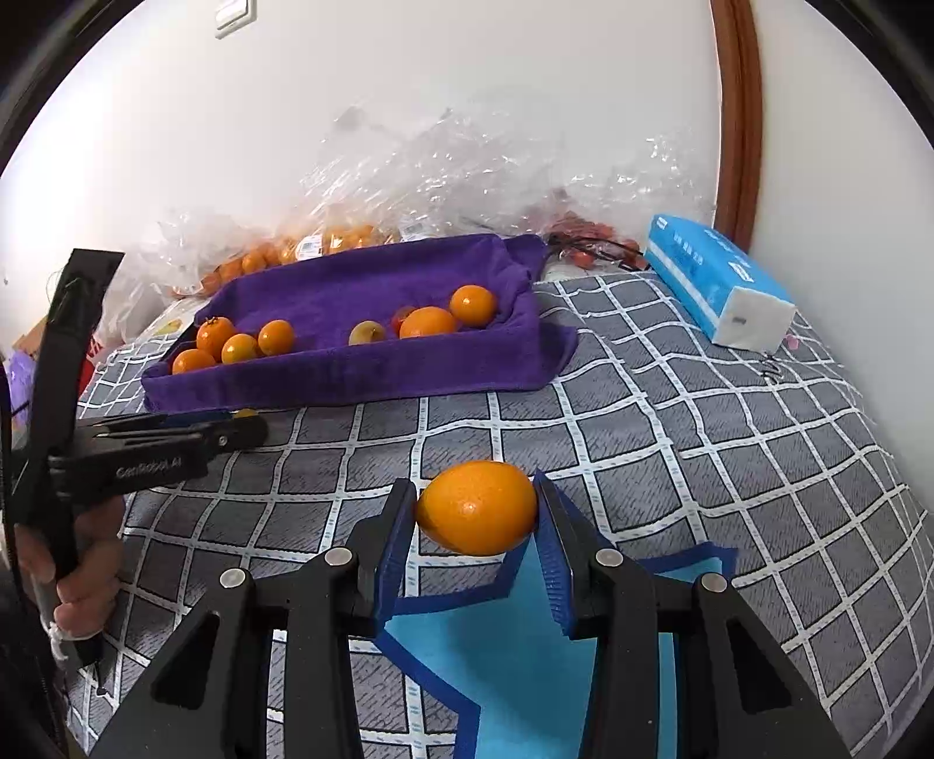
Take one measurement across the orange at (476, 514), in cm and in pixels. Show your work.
Physical size: about 2.9 cm
Edges: (476, 460), (476, 555)
Size in the image = 555 - 460 = 95 px
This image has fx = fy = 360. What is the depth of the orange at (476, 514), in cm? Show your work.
Depth = focal length * physical size / size in the image = 360 * 2.9 / 95 = 11.0 cm
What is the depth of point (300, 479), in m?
0.181
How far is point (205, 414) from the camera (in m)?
0.200
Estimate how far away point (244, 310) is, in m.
0.345
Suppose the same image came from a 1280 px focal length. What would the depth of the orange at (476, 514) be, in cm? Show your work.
Depth = focal length * physical size / size in the image = 1280 * 2.9 / 95 = 39.1 cm
